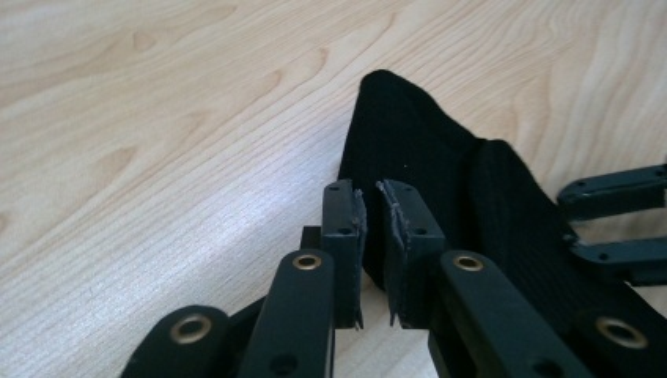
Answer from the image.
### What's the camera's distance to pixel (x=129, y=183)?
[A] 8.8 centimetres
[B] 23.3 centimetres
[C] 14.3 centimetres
C

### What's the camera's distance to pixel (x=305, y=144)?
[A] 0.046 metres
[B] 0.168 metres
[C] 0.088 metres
B

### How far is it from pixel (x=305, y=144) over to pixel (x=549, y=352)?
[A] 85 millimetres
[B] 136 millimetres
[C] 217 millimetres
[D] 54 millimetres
B

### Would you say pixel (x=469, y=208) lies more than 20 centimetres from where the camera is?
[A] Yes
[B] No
B

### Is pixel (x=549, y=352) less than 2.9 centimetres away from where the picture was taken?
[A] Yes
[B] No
B

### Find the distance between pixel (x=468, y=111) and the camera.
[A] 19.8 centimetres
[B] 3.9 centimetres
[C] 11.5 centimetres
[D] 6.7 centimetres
A

